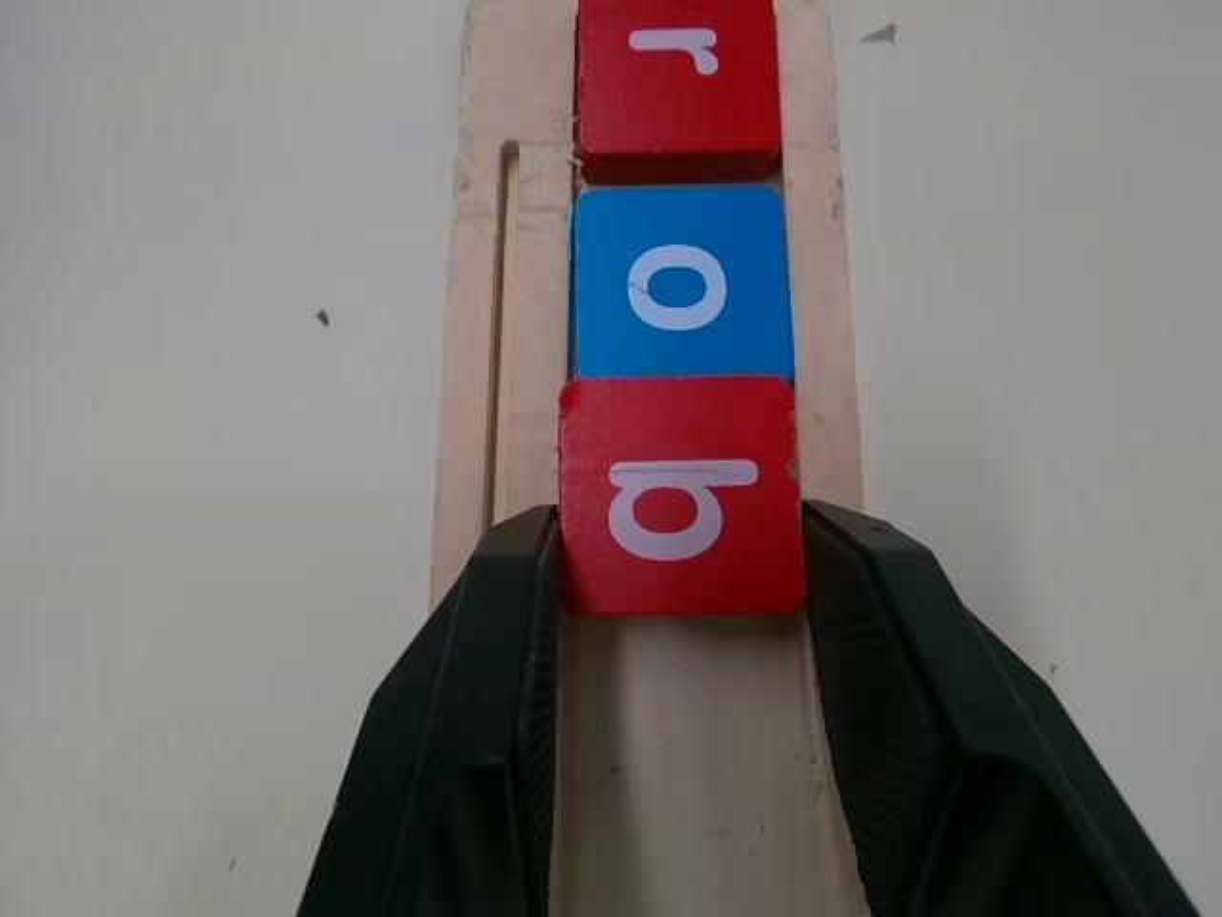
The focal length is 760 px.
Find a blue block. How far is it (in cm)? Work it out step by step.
Location: (680, 268)
Endpoints: (575, 282), (787, 282)
Span in pixels = 787 - 575 = 212 px
Actual span ~ 2.9 cm
Distance = focal length * actual span / span in pixels = 760 * 2.9 / 212 = 10.4 cm
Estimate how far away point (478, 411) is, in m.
0.106
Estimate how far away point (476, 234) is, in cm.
11.1
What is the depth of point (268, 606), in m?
0.105
